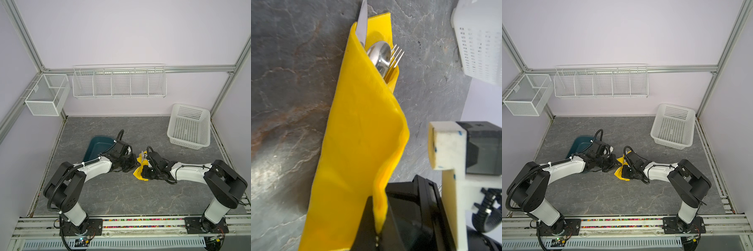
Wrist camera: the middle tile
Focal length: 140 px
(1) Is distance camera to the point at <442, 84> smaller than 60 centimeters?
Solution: Yes
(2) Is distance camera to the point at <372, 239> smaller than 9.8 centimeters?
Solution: Yes
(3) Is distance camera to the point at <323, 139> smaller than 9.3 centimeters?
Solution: No
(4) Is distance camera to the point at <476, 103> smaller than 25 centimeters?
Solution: No
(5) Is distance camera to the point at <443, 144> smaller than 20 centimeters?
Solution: Yes
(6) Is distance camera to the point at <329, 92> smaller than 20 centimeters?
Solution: Yes
